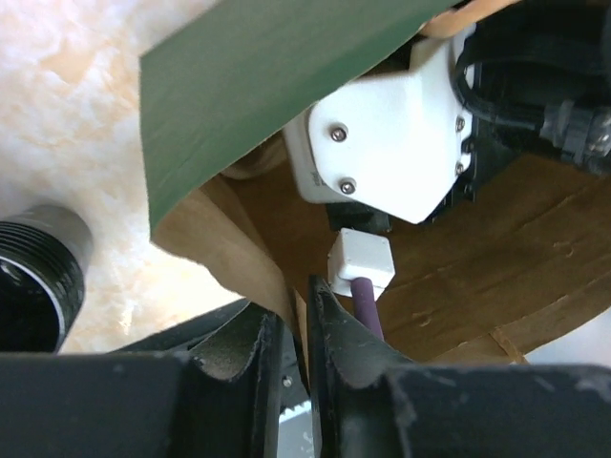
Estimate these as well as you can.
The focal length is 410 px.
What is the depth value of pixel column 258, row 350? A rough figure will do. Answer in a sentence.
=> That's 86 millimetres.
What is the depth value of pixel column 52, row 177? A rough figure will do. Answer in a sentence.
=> That's 329 millimetres.
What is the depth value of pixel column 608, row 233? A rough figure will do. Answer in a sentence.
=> That's 182 millimetres.
